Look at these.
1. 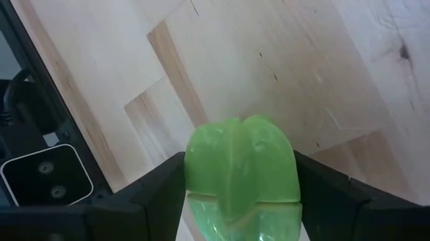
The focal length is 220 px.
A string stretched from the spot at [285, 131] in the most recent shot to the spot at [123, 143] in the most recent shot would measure 10.2 cm.
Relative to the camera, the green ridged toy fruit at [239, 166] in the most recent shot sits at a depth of 8.0 cm.
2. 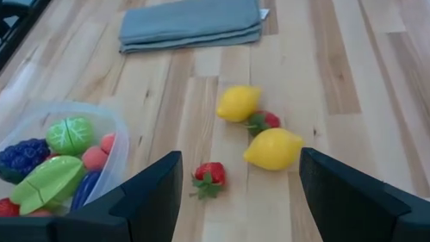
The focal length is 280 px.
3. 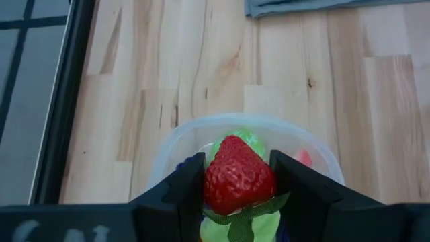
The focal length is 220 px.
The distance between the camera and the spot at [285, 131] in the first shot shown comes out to 10.1 cm.
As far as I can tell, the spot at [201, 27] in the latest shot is 28.6 cm from the camera.
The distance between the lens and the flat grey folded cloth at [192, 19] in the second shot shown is 46.5 cm.
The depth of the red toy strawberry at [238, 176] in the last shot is 8.3 cm.
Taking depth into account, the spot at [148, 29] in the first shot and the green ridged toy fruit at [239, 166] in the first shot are 8.8 cm apart.
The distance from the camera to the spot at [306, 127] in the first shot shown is 9.7 cm.
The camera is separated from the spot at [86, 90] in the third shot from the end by 14.6 cm.
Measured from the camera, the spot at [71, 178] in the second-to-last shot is 29.9 cm away.
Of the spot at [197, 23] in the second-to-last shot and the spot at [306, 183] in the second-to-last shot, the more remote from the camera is the spot at [197, 23] in the second-to-last shot.
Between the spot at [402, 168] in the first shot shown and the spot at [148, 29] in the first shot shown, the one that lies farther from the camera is the spot at [148, 29] in the first shot shown.
